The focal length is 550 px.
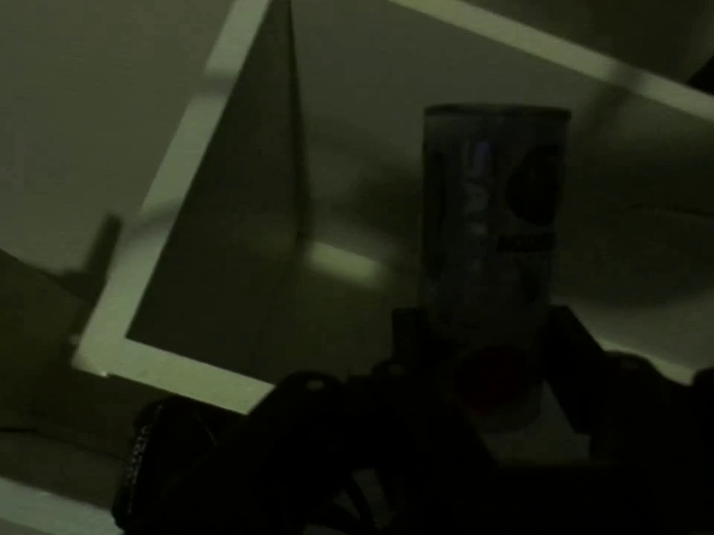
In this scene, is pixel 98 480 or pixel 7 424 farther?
pixel 7 424

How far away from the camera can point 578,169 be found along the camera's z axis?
1.048 feet

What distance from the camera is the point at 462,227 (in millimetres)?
150

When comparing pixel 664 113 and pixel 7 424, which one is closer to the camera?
pixel 664 113

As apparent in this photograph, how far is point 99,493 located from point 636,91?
371mm

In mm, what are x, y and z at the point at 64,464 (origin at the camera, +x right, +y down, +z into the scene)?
(-209, 141, 400)

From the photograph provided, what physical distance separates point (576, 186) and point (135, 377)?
273mm

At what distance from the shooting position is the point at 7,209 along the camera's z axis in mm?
604

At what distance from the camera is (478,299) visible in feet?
0.50

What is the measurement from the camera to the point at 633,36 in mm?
444

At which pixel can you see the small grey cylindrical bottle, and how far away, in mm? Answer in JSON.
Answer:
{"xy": [495, 192], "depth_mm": 145}

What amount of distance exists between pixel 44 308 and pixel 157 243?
0.35m

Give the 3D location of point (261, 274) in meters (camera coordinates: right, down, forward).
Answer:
(-0.078, 0.006, 0.452)

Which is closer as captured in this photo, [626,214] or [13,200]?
[626,214]

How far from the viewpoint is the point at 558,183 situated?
0.15 metres

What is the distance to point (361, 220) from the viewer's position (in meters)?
0.51

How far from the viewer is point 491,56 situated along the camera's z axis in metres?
0.26

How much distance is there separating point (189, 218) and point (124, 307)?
4.5 centimetres
